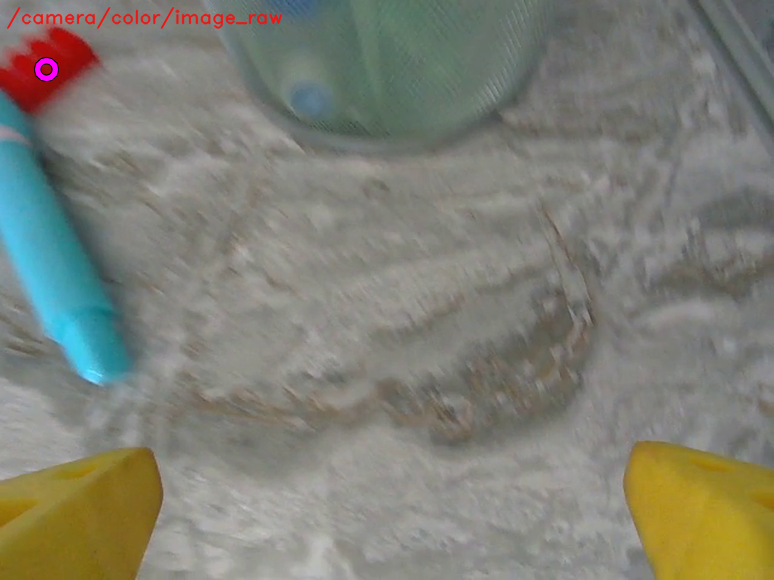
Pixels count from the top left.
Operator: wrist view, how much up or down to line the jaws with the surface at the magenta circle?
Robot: up by 0.072 m
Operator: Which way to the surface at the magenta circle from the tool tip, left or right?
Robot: left
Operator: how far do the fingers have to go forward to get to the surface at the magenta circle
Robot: approximately 0.286 m
